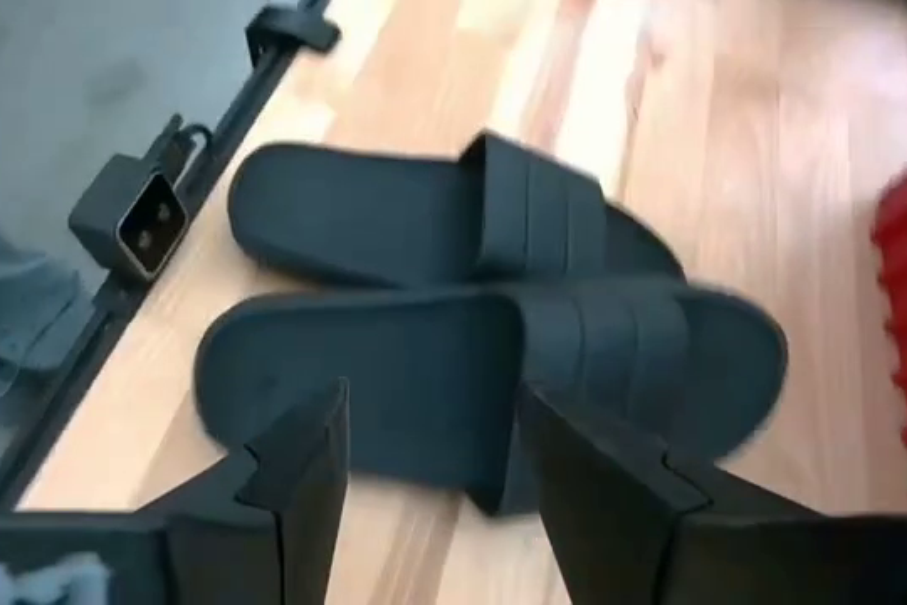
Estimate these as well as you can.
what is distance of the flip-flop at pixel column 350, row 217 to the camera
Roughly 28.6 centimeters from the viewpoint.

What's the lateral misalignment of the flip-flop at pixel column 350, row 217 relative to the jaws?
Roughly 2.7 centimeters to the left.

